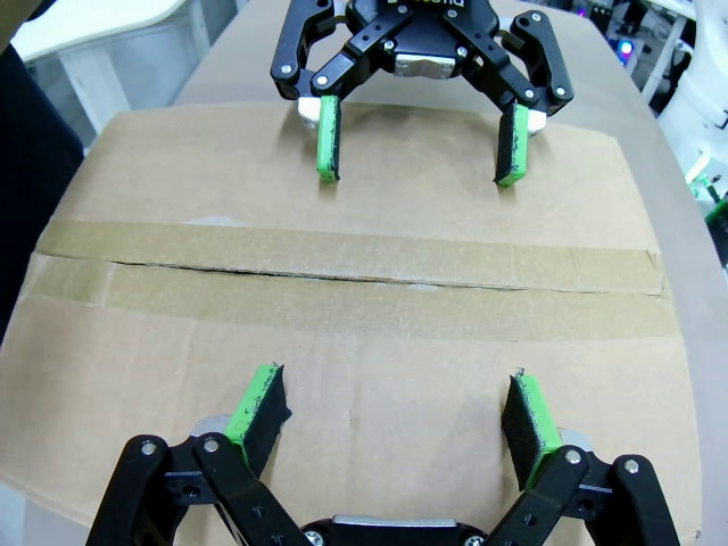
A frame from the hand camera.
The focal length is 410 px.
Which is closer to where the photo was taken from, the spot at <225, 97> or the spot at <345, 473>?
Answer:
The spot at <345, 473>
Which is closer to where the photo was taken from, the spot at <236, 228> or the spot at <369, 110>?
Answer:
The spot at <236, 228>
Which is closer to where the photo was taken from, the spot at <433, 269> or the spot at <414, 478>?
Answer:
The spot at <414, 478>
Guess how far the spot at <320, 121> is from the lens. Report lengths in cm. A rough figure will do.
Answer:
20 cm
How far is the spot at <236, 228> located from the spot at <433, 269> (cm)? A rough figure will do.
Answer:
10 cm
